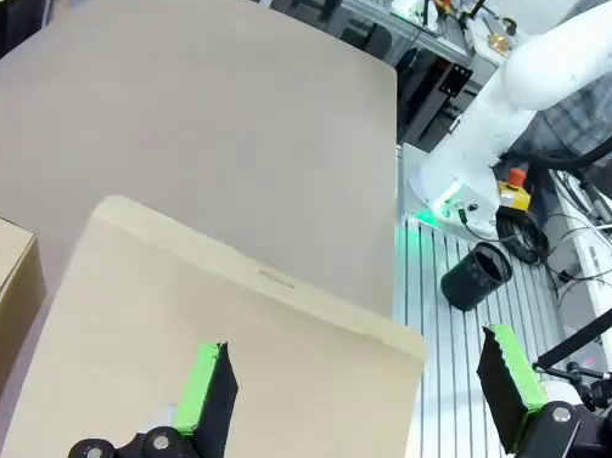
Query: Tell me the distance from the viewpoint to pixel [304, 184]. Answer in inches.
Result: 21.8
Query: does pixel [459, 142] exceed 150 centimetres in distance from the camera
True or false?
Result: false
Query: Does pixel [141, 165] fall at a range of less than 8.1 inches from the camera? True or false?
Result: false
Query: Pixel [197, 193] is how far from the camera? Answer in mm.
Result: 487
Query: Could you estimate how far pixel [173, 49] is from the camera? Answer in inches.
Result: 26.7
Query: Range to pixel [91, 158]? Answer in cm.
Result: 47.2
